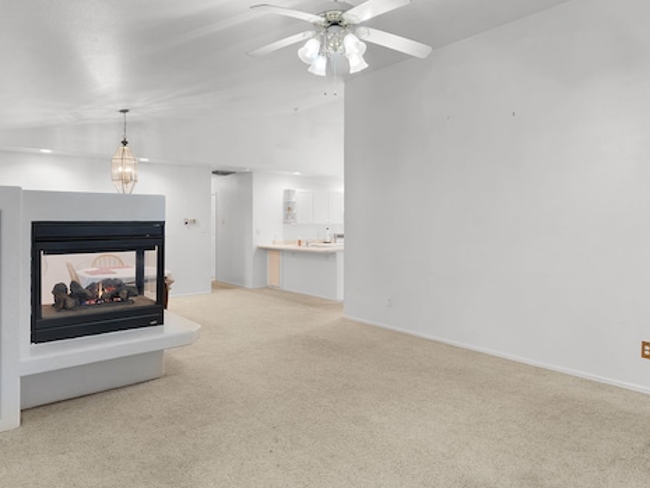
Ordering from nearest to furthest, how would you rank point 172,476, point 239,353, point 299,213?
point 172,476, point 239,353, point 299,213

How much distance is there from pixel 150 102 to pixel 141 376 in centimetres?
360

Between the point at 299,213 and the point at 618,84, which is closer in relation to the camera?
the point at 618,84

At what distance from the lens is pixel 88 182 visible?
698 cm

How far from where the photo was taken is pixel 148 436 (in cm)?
267

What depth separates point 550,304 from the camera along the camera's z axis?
401 centimetres

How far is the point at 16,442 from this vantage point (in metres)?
2.58

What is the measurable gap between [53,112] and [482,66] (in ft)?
16.0

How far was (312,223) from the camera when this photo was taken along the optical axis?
952 cm

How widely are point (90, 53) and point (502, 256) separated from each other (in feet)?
13.1

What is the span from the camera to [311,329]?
5.39 metres

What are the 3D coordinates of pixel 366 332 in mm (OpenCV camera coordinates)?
(476, 1003, 5263)

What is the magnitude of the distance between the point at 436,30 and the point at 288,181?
5501mm

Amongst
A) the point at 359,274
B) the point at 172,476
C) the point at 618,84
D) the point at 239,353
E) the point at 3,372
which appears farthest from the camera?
the point at 359,274

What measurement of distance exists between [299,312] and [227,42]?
3739 millimetres

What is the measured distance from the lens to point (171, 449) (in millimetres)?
2526

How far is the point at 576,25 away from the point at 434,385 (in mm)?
3126

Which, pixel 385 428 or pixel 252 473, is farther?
pixel 385 428

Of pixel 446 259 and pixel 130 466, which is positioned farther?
pixel 446 259

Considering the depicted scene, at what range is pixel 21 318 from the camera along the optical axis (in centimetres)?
292

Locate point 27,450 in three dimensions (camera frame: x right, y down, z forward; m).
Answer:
(-1.63, 1.13, 2.50)

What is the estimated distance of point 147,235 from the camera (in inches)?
136

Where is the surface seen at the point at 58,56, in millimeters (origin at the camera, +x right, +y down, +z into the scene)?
(-2070, -1452, 3406)
